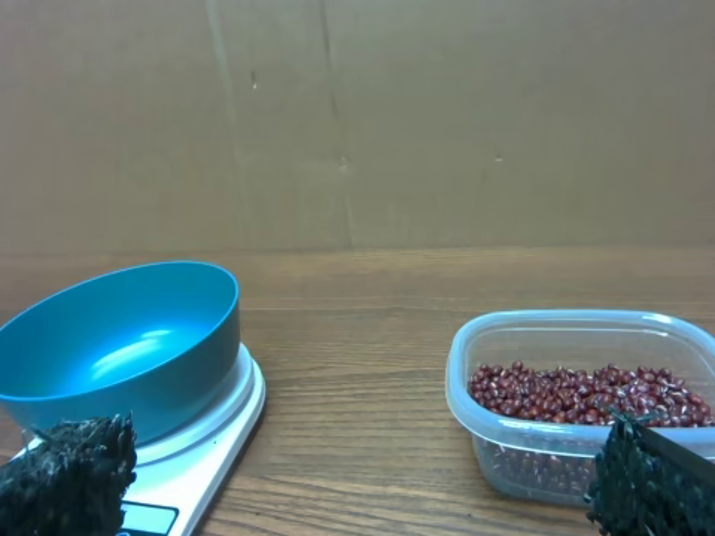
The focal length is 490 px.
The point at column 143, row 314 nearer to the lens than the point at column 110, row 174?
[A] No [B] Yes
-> B
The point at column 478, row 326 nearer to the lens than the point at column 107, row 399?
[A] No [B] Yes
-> A
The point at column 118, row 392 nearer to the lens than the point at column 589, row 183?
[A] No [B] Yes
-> B
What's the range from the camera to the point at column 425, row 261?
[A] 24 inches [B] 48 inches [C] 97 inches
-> A
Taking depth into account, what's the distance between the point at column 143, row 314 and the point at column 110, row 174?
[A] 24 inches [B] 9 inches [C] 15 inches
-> C
